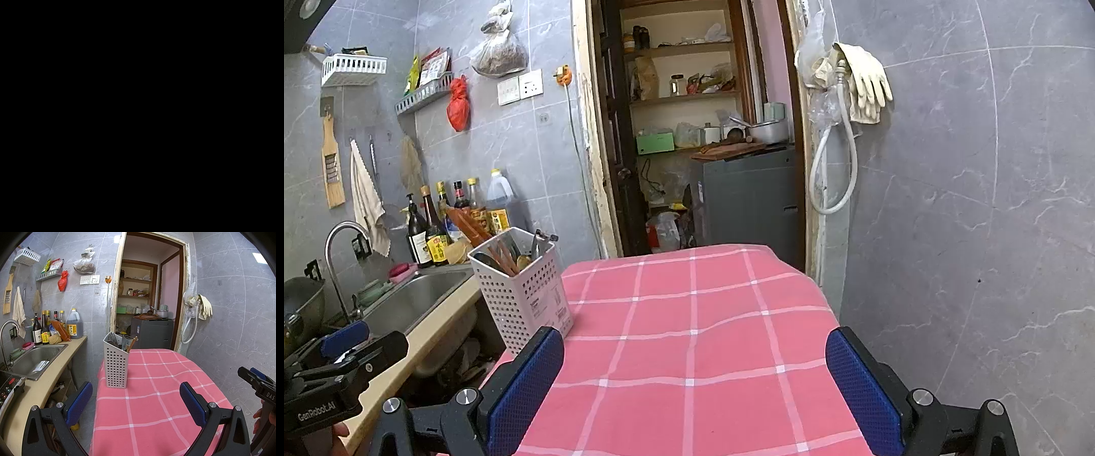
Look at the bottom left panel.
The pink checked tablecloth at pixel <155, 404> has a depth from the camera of 11.1 inches.
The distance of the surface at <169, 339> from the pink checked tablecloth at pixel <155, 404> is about 52.2 inches.
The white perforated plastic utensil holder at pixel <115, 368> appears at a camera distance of 12.4 inches.
